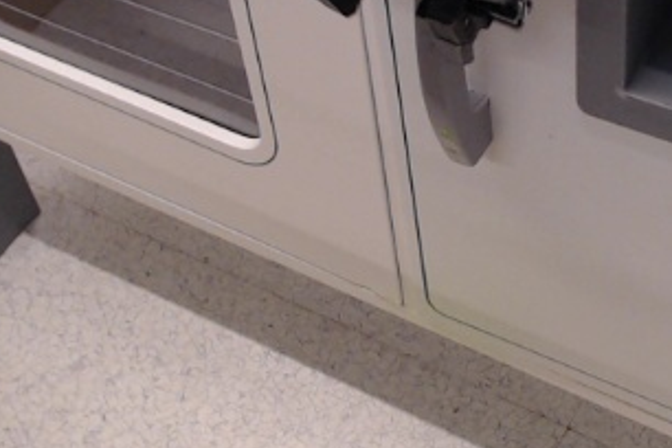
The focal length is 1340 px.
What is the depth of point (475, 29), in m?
0.42
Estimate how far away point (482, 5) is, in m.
0.41
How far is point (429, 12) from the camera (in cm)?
41.1
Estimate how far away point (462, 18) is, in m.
0.41
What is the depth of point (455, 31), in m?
0.41
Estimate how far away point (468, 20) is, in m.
0.41
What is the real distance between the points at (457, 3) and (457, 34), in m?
0.01
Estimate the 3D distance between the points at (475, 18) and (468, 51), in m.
0.02
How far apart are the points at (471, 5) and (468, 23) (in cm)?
0.7
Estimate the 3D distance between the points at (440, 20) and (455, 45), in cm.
2.1
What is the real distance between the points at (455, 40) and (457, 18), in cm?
1.6
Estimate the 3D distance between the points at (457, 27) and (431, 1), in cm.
1.2
